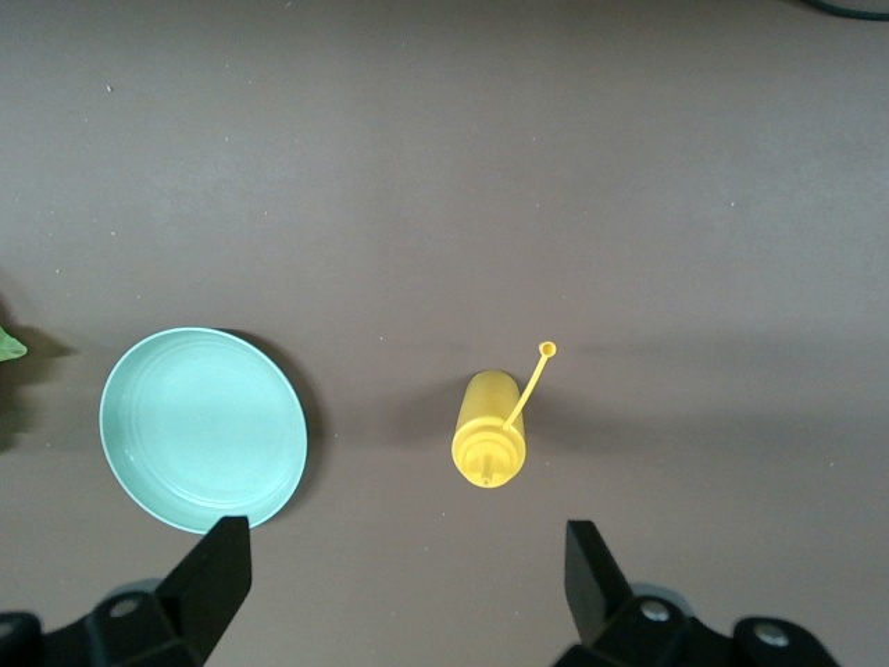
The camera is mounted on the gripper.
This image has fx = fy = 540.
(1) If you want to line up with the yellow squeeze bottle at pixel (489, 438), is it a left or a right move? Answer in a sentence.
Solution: In this image, the yellow squeeze bottle at pixel (489, 438) sits on the gripper's right.
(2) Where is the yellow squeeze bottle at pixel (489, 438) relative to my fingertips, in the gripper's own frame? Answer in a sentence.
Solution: Using the gripper's own axes, the move from the fingertips to the yellow squeeze bottle at pixel (489, 438) is 3.9 cm to the right, 2.5 cm down and 17.2 cm forward.
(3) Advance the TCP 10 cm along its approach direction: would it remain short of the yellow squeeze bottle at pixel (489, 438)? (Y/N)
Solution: Y
